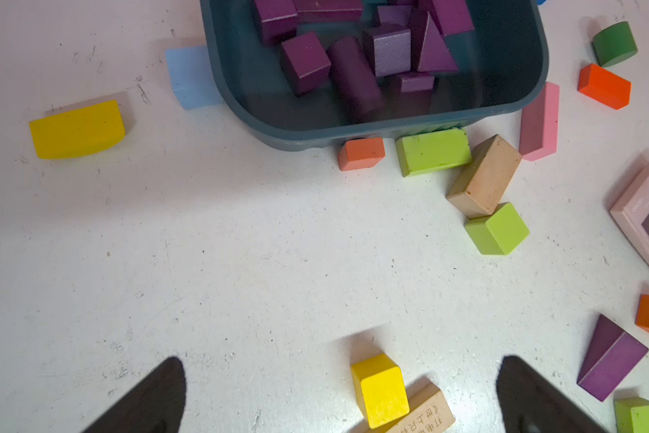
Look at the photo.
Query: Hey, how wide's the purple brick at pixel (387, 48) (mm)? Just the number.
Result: 35
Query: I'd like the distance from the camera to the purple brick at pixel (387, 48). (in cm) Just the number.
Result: 24.6
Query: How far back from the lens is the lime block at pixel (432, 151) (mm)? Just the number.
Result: 266
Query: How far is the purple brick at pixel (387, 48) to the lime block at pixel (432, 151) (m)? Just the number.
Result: 0.084
